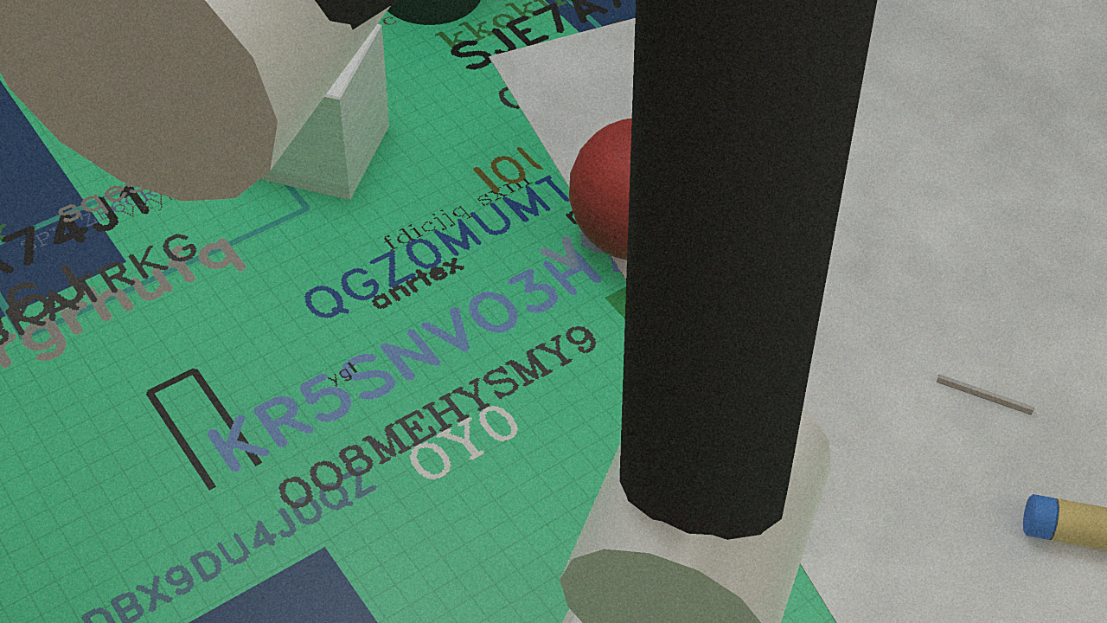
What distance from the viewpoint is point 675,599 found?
1.506ft

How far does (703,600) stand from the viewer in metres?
0.453

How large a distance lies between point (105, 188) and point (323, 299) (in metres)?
0.136

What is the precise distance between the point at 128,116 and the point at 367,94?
44.1cm

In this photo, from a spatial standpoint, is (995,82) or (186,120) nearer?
(186,120)

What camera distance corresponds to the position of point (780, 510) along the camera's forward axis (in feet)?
1.515

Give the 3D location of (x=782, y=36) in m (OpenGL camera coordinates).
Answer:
(0.047, 0.056, -0.309)

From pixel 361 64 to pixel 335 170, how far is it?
0.055 metres

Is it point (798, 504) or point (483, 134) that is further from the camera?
point (483, 134)

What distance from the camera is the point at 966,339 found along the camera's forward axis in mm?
715

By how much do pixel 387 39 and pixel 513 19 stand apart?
0.073 meters

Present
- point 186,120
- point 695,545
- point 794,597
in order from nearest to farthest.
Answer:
point 186,120 < point 695,545 < point 794,597

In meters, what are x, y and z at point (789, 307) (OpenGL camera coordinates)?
(0.059, 0.001, -0.378)

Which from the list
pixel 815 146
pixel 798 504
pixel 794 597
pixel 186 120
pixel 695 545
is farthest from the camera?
pixel 794 597

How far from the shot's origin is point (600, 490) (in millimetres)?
491

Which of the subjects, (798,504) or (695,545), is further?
(798,504)

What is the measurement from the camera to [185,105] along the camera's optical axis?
0.303 metres

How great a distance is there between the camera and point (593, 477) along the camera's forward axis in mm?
660

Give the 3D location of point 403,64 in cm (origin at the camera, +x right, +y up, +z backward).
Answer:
(-8.2, 13.5, -83.0)

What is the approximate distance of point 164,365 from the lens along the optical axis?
27.26 inches

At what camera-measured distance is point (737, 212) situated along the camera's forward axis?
0.348 m

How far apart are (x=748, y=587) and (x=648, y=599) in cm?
3.4

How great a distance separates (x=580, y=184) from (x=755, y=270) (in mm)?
351
